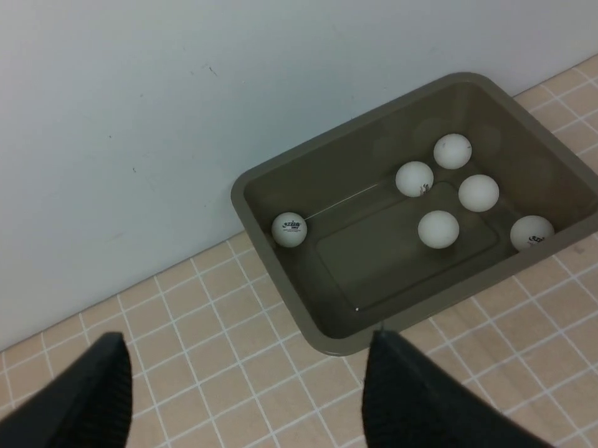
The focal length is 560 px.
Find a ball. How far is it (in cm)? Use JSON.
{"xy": [415, 175], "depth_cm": 62.2}
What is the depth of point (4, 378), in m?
0.633
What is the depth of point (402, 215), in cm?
63.6
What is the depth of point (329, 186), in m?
0.642
